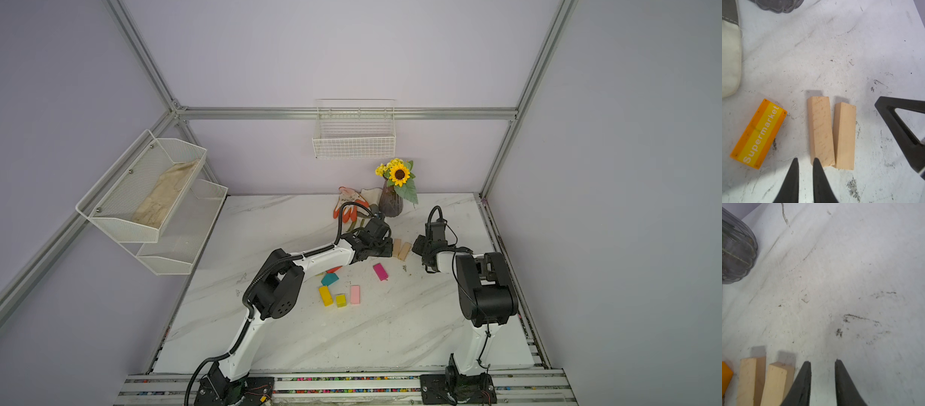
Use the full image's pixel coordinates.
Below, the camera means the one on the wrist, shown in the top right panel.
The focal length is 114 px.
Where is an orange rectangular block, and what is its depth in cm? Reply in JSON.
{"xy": [758, 133], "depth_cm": 11.1}
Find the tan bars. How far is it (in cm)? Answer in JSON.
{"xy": [821, 130], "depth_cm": 13.3}
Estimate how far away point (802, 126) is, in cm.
14.2
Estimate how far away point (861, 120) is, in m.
0.174
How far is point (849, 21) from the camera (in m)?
0.207
